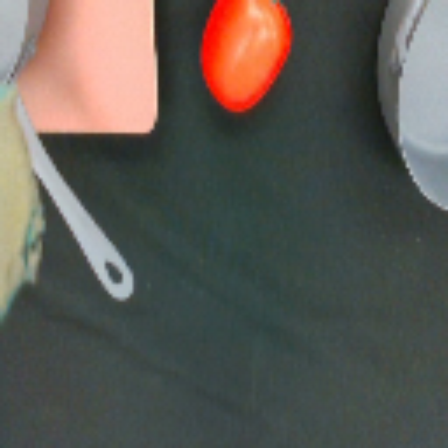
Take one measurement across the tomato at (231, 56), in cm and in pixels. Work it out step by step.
Real span ≈ 5.0 cm
Edges: (201, 56), (285, 56)
Span in pixels = 285 - 201 = 84 px
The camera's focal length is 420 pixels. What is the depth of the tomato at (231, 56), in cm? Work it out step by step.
Distance = focal length × real span / span in pixels = 420 × 5.0 / 84 = 25.0 cm
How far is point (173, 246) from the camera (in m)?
0.336
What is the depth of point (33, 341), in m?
0.360
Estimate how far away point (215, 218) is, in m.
0.329
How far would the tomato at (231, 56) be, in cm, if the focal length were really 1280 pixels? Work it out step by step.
Distance = focal length × real span / span in pixels = 1280 × 5.0 / 84 = 76.2 cm
